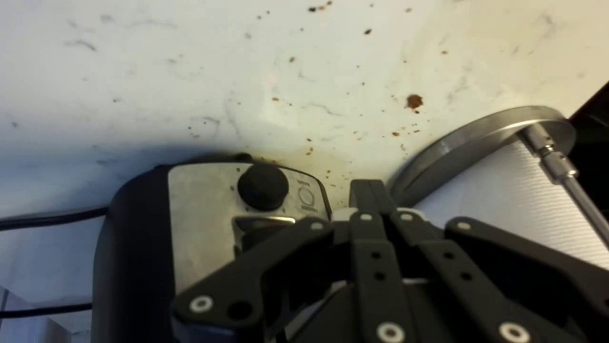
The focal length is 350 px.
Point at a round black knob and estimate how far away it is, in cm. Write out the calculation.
Position in the image: (263, 186)
Edge pixels: (246, 170), (281, 205)
Span in pixels = sqrt((281 - 246)^2 + (205 - 170)^2) = 49 px
Physical span: about 2.8 cm
Depth = focal length * physical span / span in pixels = 350 * 2.8 / 49 = 20.0 cm
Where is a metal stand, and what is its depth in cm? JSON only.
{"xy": [476, 137], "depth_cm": 26.8}
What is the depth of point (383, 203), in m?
0.14
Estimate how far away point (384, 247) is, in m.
0.10
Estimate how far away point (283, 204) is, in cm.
20.3
